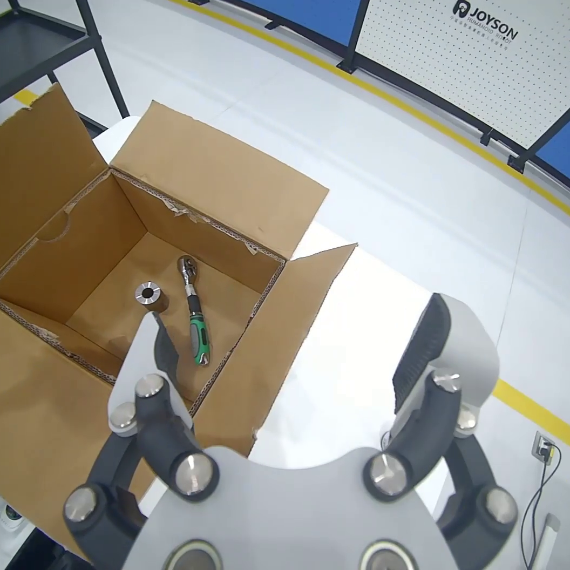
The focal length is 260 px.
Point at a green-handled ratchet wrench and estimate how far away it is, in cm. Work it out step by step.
Pixel: (196, 318)
Edge pixels: (187, 257), (204, 365)
Size in pixels = √((204 − 187)² + (365 − 257)²) = 109 px
Real size ≈ 18.8 cm
Depth = focal length × real size ÷ size in pixels = 260 × 18.8 ÷ 109 = 44.8 cm
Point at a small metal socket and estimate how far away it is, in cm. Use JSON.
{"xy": [151, 297], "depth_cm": 40.7}
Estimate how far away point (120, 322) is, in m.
0.424
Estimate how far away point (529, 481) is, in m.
1.048
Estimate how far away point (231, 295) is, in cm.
47.2
